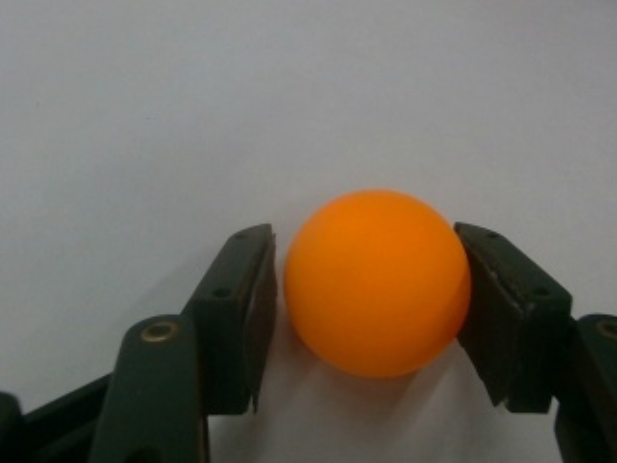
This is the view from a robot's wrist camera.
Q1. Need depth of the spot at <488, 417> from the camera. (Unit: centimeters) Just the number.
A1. 9.9

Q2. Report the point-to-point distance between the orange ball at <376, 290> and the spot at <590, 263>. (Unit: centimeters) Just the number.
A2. 9.2

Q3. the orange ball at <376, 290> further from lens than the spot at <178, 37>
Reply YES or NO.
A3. NO

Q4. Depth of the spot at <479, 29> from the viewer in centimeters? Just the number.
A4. 18.3

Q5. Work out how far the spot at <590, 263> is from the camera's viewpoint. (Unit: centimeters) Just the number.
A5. 12.4

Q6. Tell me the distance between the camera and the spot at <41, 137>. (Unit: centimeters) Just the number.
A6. 13.4

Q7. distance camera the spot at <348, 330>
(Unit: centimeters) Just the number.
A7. 7.2

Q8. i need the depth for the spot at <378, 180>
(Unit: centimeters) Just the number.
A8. 13.5

